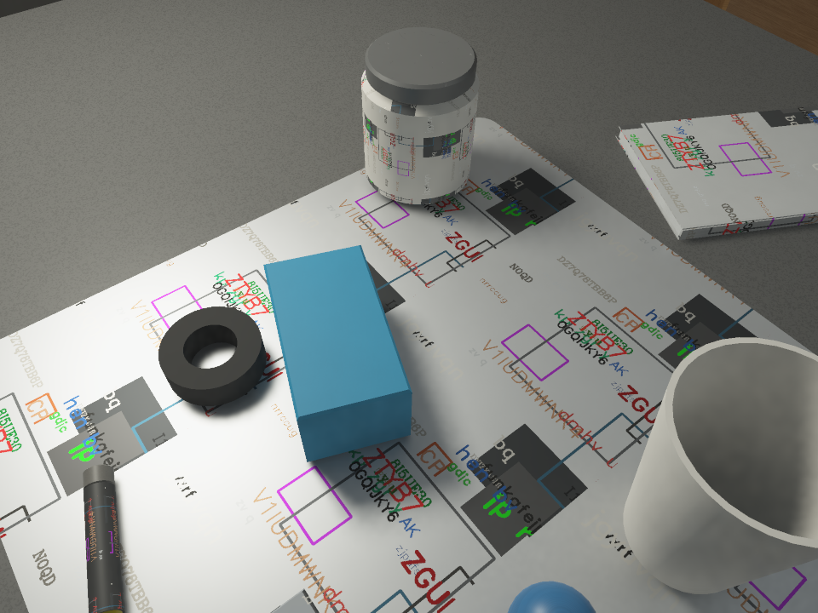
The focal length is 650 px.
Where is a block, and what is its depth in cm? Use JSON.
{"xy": [338, 353], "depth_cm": 35.0}
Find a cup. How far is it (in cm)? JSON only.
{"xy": [741, 456], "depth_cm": 32.9}
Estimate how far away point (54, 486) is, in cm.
35.3
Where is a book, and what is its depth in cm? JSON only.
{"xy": [729, 170], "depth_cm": 51.2}
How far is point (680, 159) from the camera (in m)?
0.519
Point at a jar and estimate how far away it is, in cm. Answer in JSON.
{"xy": [419, 114], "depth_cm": 42.8}
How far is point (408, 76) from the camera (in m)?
0.421
